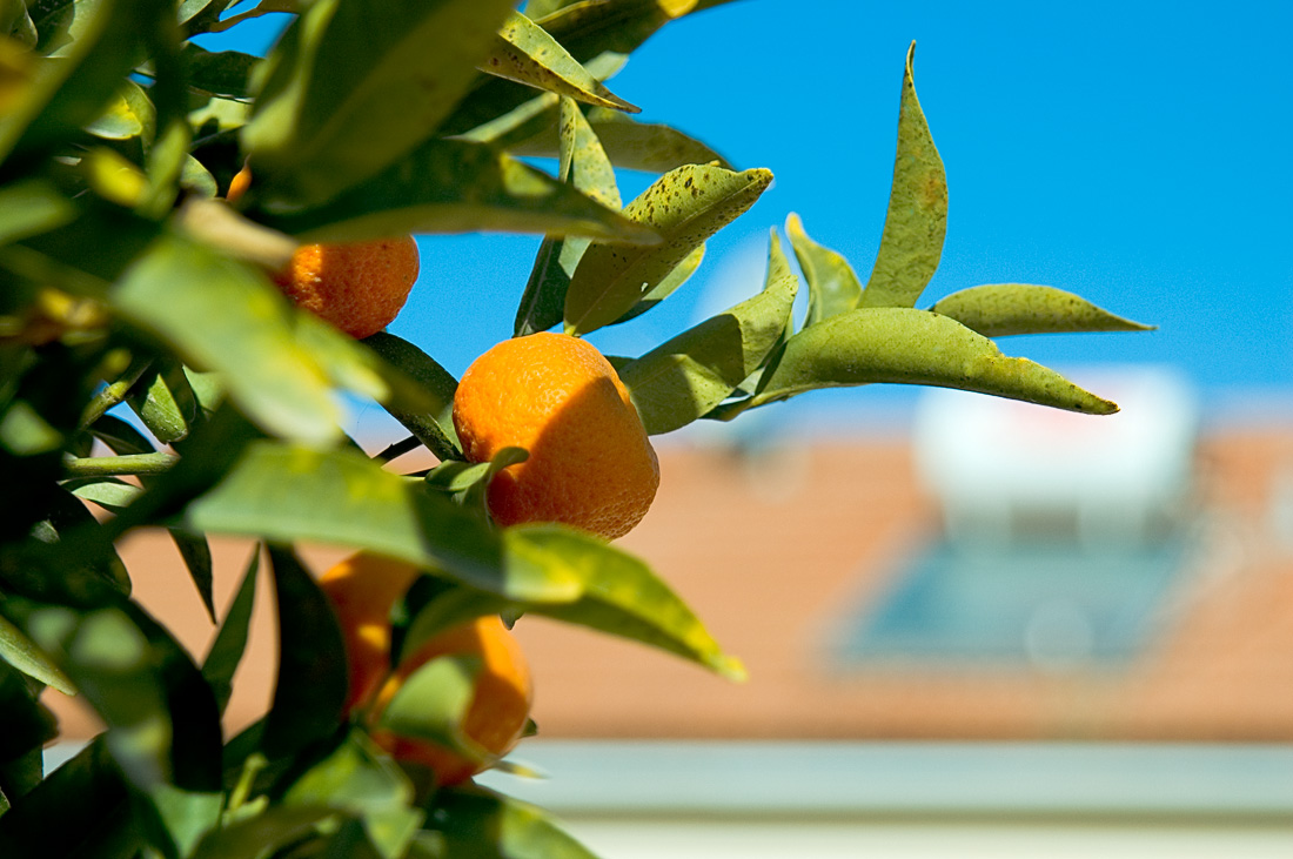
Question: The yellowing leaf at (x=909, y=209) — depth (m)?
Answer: 0.527 m.

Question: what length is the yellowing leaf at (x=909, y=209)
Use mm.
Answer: 67 mm.

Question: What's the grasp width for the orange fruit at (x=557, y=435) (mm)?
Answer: 55 mm.

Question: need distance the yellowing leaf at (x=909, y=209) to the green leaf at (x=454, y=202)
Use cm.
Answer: 18.2 cm.

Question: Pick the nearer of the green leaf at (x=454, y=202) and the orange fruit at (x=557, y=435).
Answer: The green leaf.

